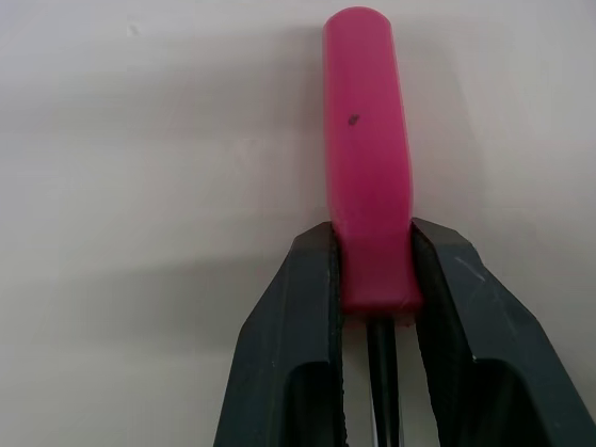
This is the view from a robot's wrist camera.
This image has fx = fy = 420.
Do you know how wide the pink handle is?
=> 1.8cm
I want to know how far the pink handle is from the camera.
a: 9.4cm
b: 5.5cm
=> a
